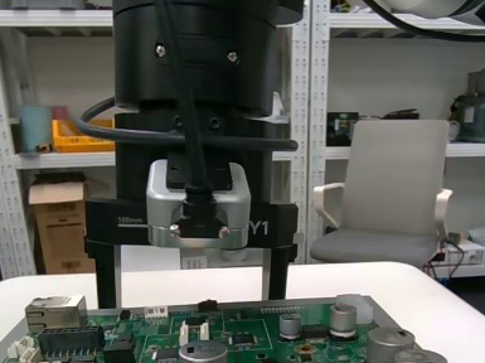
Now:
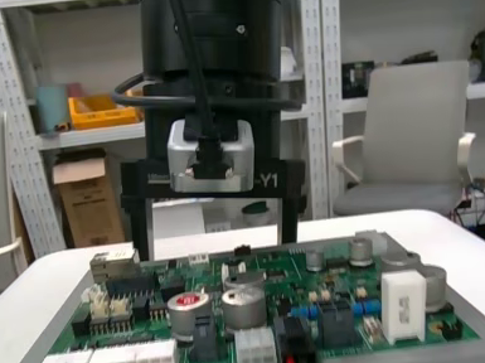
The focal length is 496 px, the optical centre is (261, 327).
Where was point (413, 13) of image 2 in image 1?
[398, 72]
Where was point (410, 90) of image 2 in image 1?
[391, 143]
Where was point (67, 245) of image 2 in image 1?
[36, 267]
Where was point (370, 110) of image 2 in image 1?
[353, 159]
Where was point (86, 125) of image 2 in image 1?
[68, 148]
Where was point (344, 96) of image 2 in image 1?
[328, 143]
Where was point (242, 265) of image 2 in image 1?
[205, 325]
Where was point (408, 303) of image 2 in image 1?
out of view
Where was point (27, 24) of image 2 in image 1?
[17, 45]
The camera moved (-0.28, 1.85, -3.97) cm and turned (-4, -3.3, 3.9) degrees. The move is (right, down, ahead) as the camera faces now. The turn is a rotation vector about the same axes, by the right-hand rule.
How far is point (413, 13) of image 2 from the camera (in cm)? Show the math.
In image 1: (398, 72)
Lens distortion: too large to triangulate
Depth by eye ≈ 267.4 cm
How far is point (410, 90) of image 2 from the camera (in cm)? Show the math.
In image 1: (391, 143)
Lens distortion: small
With the camera's turn undone = (391, 143) rotated by (4, 3.3, -3.9) degrees = (412, 89)
Shift in x = 412 - 410 = 2 px, too small to triangulate
Depth by eye ≈ 212.2 cm
